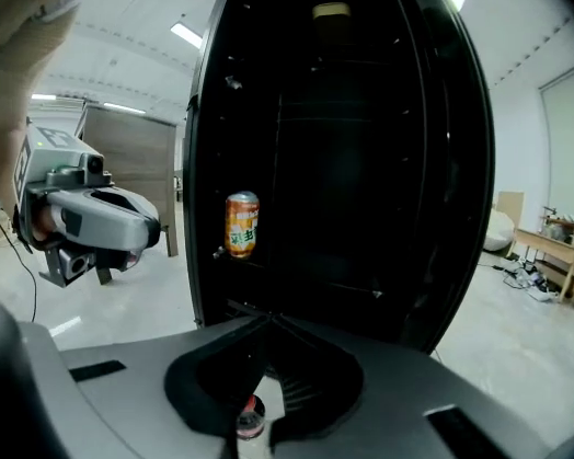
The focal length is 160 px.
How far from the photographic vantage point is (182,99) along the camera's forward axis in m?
3.24

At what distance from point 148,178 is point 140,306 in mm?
603

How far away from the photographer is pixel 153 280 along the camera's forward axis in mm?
563

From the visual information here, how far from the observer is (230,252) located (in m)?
0.30

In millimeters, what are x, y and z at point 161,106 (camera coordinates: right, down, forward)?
(-3441, -3491, 3251)

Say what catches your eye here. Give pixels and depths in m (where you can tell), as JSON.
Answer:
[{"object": "orange can", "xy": [241, 226], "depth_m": 0.280}, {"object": "bottle", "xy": [248, 417]}]

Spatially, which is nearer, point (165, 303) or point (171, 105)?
point (165, 303)

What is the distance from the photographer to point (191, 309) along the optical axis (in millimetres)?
465

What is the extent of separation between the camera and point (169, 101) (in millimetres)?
3157

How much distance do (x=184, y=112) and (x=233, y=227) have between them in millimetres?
5855

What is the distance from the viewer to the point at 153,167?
663 millimetres

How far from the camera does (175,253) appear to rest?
2.796ft

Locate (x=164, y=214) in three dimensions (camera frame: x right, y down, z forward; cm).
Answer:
(-66.5, -8.7, 76.6)

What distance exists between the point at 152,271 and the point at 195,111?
746 mm

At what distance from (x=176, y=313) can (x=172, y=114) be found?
19.604ft

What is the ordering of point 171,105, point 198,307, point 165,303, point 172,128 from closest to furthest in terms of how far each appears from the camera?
point 198,307 → point 165,303 → point 172,128 → point 171,105

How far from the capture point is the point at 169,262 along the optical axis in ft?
2.44

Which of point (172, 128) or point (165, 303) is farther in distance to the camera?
point (172, 128)
